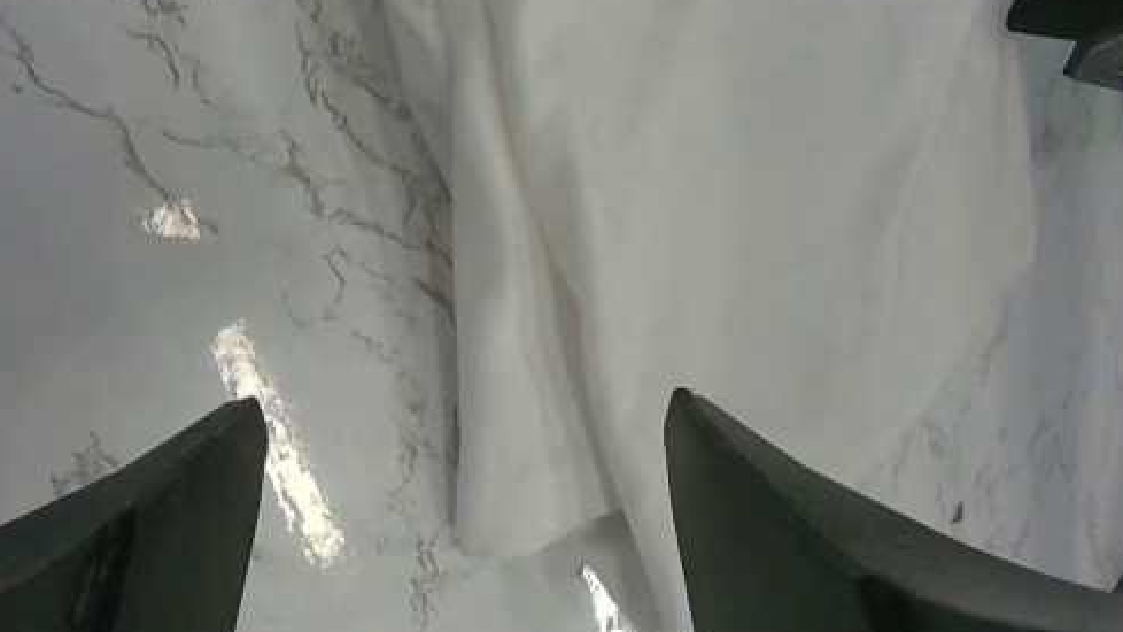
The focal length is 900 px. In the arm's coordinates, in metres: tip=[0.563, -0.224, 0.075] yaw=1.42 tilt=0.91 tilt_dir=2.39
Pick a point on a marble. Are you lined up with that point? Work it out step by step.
Marble: pixel (76, 166)
Where the gripper would land if it went straight down: (309, 354)
Gap right in the picture ≈ -0.046 m
Gap up in the picture ≈ 0.041 m
Picture right, in the arm's axes = (cos(yaw), sin(yaw)) = (cos(1.42), sin(1.42)) = (0.150, 0.989)
Picture up, in the arm's axes = (-sin(yaw), cos(yaw)) = (-0.989, 0.150)
Move = gap right × picture right + gap up × picture up = -0.046 × (0.150, 0.989) + 0.041 × (-0.989, 0.150) = (-0.047, -0.039) m
New position = tip + move = (0.563, -0.224) + (-0.047, -0.039) = (0.516, -0.263) m
Length of the move = √((-0.047)² + (-0.039)²) = 0.061 m
Lined up (within 0.02 m)? 0.061 ≥ 0.02, so no
